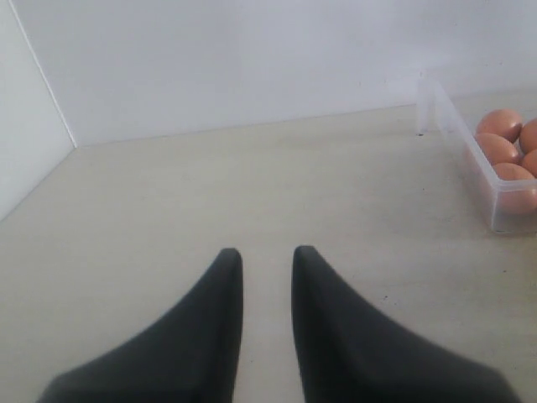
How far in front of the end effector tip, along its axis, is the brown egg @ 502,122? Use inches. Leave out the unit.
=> 13.6
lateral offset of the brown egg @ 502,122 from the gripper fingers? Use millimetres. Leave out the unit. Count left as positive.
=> -252
